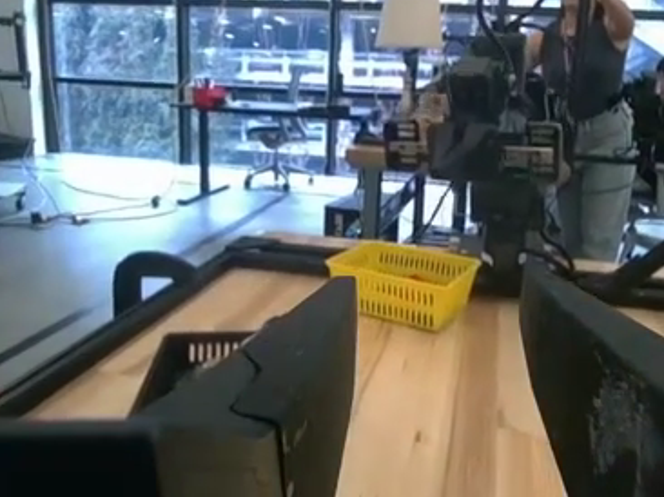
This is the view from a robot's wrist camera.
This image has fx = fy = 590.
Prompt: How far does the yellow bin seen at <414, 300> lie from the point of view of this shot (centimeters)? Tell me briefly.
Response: The camera sees the yellow bin seen at <414, 300> at a depth of 63.0 cm.

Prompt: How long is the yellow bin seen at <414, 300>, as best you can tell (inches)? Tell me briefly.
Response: At full length, the yellow bin seen at <414, 300> measures close to 6.7 in.

